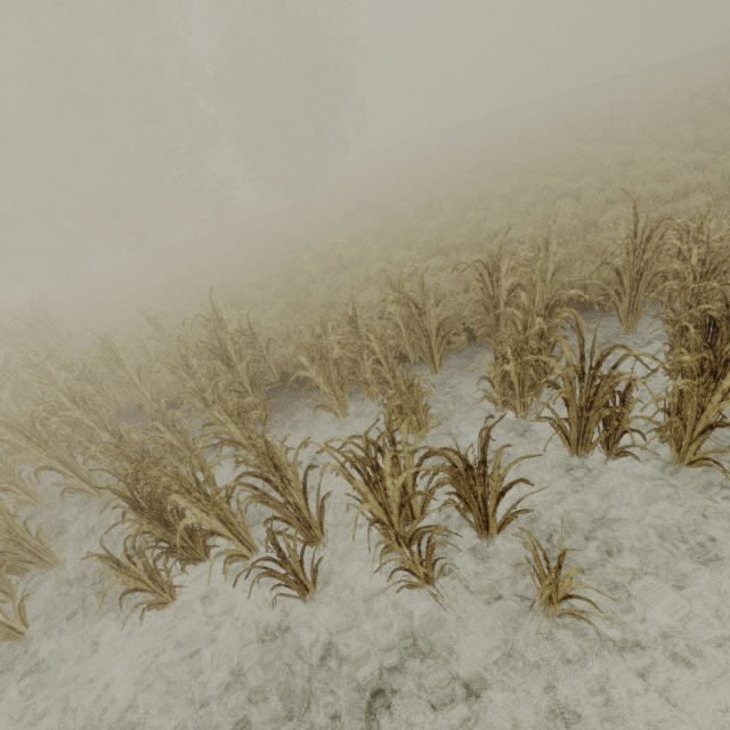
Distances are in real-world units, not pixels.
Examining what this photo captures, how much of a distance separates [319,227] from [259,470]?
549 inches

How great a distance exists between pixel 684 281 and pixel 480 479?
3523mm

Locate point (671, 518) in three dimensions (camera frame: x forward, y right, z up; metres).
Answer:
(3.56, 2.99, -1.50)

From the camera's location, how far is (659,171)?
30.8 ft

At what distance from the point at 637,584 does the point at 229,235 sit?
2790 centimetres

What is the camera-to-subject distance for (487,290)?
5.47 m

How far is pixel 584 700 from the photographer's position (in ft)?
9.09

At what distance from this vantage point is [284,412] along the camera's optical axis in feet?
21.6

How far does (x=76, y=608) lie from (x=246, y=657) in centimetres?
266

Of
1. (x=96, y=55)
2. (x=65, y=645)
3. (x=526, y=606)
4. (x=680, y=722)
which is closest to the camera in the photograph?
(x=680, y=722)

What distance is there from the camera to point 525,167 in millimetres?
14266

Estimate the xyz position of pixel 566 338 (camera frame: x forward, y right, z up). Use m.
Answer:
(4.46, 2.46, 0.33)

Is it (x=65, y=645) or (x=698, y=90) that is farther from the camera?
(x=698, y=90)

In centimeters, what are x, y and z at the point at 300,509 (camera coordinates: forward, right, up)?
(386, -68, -153)

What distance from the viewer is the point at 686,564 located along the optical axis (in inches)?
128

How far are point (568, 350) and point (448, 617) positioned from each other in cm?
275

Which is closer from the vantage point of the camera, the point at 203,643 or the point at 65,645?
the point at 203,643

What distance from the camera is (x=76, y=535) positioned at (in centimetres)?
565

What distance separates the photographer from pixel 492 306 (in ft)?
18.5

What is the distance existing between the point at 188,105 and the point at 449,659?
30.1 meters

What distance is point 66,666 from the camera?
4043mm

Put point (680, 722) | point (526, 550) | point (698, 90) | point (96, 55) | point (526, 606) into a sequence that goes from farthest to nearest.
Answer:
1. point (96, 55)
2. point (698, 90)
3. point (526, 550)
4. point (526, 606)
5. point (680, 722)

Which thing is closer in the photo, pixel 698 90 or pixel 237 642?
pixel 237 642
